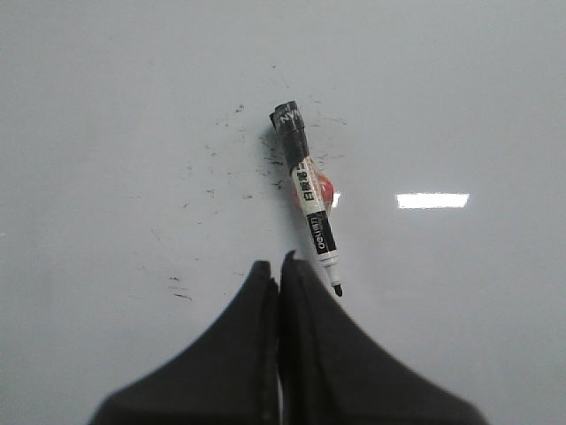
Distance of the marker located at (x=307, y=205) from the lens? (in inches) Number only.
11.6
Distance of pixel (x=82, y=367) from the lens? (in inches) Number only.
12.4
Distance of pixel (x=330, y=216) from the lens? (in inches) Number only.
12.8
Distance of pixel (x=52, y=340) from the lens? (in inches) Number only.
12.5
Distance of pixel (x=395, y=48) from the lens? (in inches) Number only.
13.2
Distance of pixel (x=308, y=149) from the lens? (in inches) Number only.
12.0
